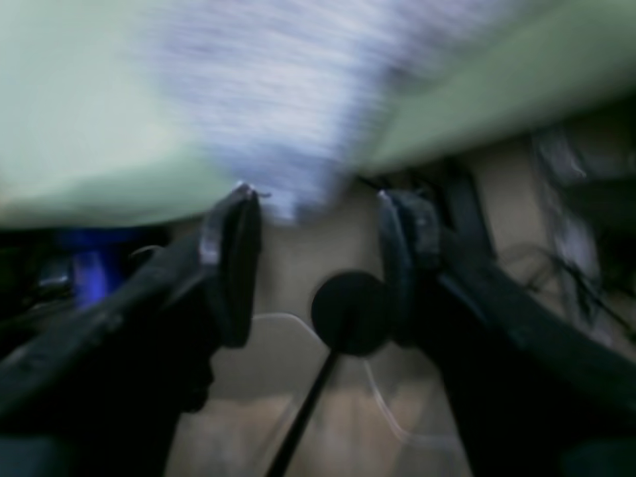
1. what depth is pixel (x=57, y=153) at
Give it in centimetres. Round it.
Looking through the camera, pixel (x=57, y=153) is about 19 centimetres away.
2. Estimate how far from the lens pixel (x=546, y=329) is. Give it in centimetres. Round it.
The distance between the lens and pixel (x=546, y=329) is 6 centimetres.
3. Given pixel (x=151, y=87) and pixel (x=6, y=140), return the one farther from the camera.
Between pixel (x=151, y=87) and pixel (x=6, y=140), the more distant from the lens is pixel (x=6, y=140).
4. Kindly provide the distance between pixel (x=432, y=246) and pixel (x=57, y=153). Give it in centimetres. Round it.
The real-world distance between pixel (x=432, y=246) and pixel (x=57, y=153) is approximately 20 centimetres.
5. camera to pixel (x=432, y=246) distance pls
Give it in centimetres. Round it.
From where the picture was taken, pixel (x=432, y=246) is about 8 centimetres away.
6. Quick one: pixel (x=128, y=298) or pixel (x=2, y=85), which is farther out from the camera?
Of the two, pixel (x=2, y=85) and pixel (x=128, y=298), the farther is pixel (x=2, y=85).
